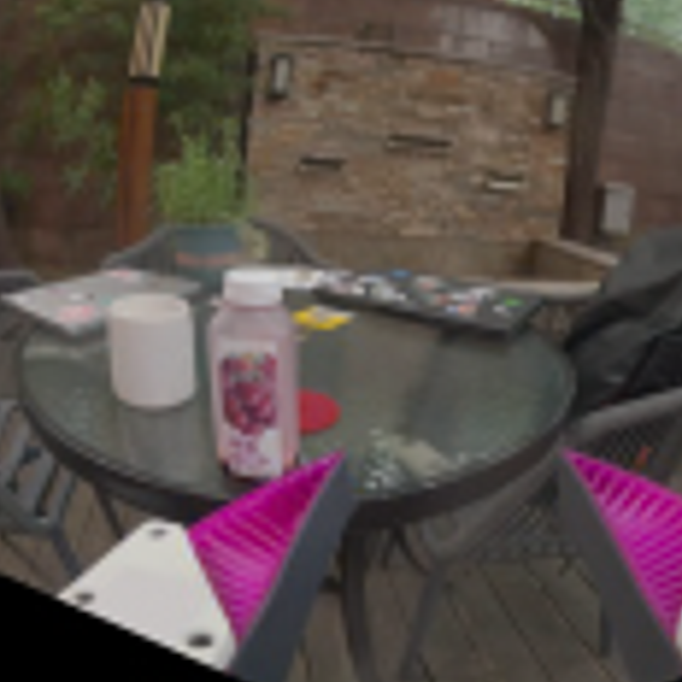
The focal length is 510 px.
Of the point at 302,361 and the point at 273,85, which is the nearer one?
the point at 302,361

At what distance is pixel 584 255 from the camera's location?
2.989 meters

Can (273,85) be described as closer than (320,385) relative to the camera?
No

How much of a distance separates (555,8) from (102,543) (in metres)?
4.462

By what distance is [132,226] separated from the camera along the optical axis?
276.8 centimetres

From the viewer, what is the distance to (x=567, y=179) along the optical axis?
363.2 cm

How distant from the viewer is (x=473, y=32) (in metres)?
3.245

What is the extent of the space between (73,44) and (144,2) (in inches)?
26.14

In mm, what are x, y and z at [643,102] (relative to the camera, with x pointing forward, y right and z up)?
(3554, 2585, 2048)

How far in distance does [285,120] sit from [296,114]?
9.1 cm

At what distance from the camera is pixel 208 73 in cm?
282.6

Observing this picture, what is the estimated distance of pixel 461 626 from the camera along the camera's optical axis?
1085 mm

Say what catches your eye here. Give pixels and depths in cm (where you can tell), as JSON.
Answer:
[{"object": "white cup", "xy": [155, 349], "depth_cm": 46.2}, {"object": "round glass table", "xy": [420, 396]}, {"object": "bottle", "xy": [255, 373], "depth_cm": 35.7}]

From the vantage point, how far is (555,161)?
3575mm

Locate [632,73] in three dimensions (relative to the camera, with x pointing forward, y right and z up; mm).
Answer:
(3450, 2432, 2276)

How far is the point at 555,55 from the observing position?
335.5 centimetres

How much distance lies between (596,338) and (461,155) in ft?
9.887

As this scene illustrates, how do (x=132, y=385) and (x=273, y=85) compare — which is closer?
(x=132, y=385)
